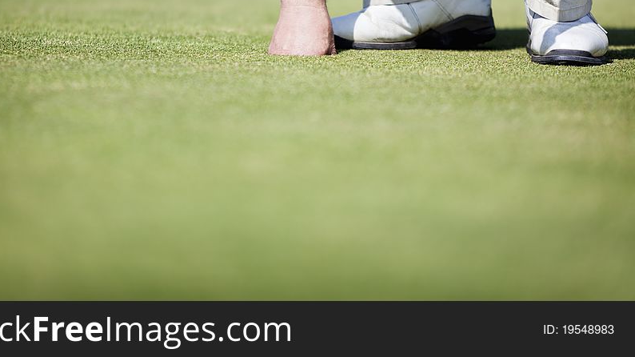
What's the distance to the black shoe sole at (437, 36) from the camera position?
About 212cm.
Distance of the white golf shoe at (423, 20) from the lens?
About 209cm.
